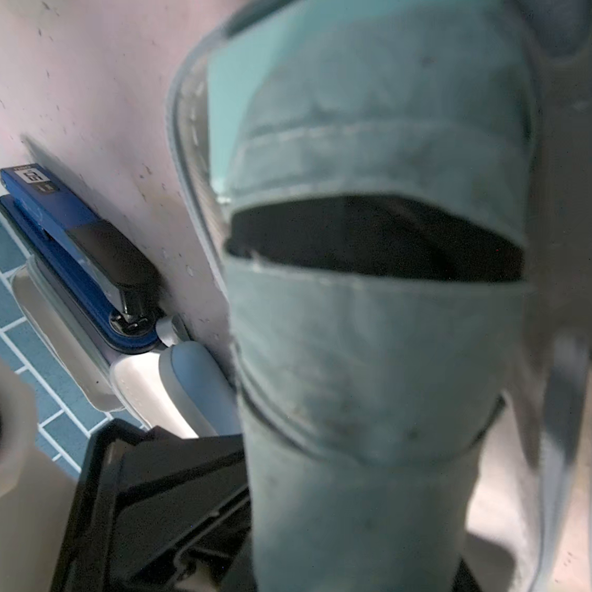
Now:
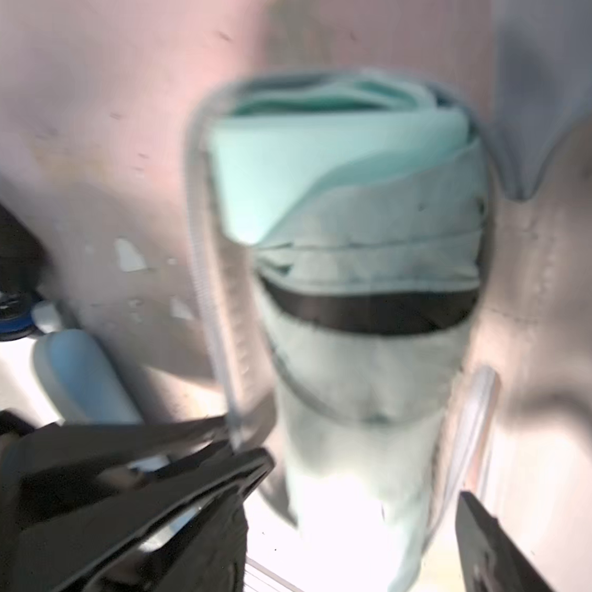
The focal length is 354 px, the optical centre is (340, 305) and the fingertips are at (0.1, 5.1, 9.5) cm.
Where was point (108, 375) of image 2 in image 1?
[219, 379]
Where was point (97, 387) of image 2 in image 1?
[208, 395]
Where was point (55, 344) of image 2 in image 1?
[176, 355]
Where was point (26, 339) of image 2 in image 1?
[152, 352]
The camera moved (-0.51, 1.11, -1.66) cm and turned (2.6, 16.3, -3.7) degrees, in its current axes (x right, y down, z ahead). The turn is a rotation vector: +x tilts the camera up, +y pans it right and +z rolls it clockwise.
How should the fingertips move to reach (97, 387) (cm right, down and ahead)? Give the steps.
In image 1: (208, 395)
Lens distortion: small
With the camera's turn undone = (208, 395) rotated by (-2.6, -16.3, 3.7) degrees = (65, 416)
Shift in x = 65 - 97 = -32 px
Pixels from centre = 65 - 340 = -275 px
Depth = (focal length · move right - pixels from centre · move ahead) / shift = (354 · (-0.51) - (-275) · (-1.66)) / (-32) = (-180.54 - 456.5) / (-32) = -637.04 / (-32) = 19.9 cm
Right of the camera ≈ -13.7 cm
Down from the camera ≈ 4.3 cm
Offset = (right, down, depth) - fingertips = (-13.7, 4.3, 19.9) - (0.1, 5.1, 9.5) = (-13.8, -0.8, 10.4) cm
Is that point where the fingertips would close? no
